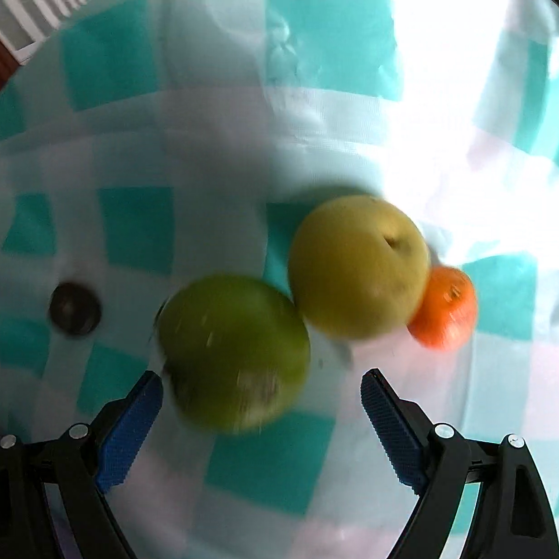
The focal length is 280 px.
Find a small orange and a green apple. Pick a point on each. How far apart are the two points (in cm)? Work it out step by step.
Small orange: at (444, 308), depth ≈ 10.3 cm
Green apple: at (234, 353), depth ≈ 9.5 cm
Offset across the image ≈ 9.0 cm
Depth offset = 10.3 − 9.5 = 0.8 cm
Straight-line distance = √(offset across the image² + depth offset²) = √(9.0² + 0.8²) = 9.0 cm
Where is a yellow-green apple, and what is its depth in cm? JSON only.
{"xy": [356, 267], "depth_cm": 9.6}
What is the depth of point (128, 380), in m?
0.16
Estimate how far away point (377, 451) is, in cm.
11.2
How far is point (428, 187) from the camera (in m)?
0.11
